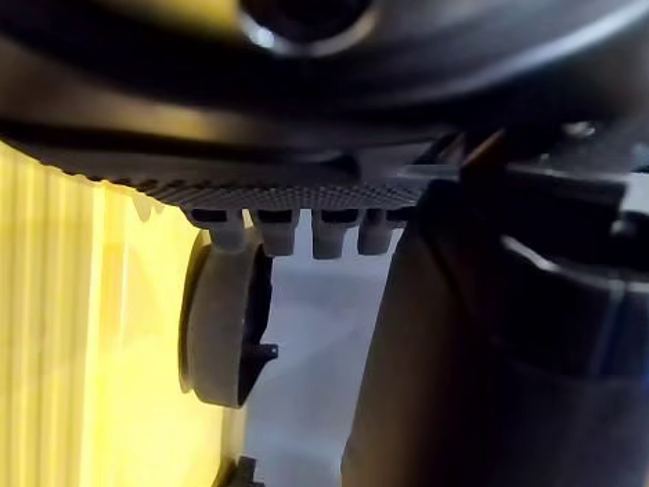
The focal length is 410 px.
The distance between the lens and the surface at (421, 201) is 65 mm.
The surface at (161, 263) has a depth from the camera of 227 mm.
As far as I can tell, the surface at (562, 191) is 53 mm from the camera.
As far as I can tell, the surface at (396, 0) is 40 mm from the camera.
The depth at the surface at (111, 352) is 178 mm.
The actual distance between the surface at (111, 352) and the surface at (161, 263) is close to 61 mm.
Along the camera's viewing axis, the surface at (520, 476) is 44 mm out.
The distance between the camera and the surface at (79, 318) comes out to 161 mm.
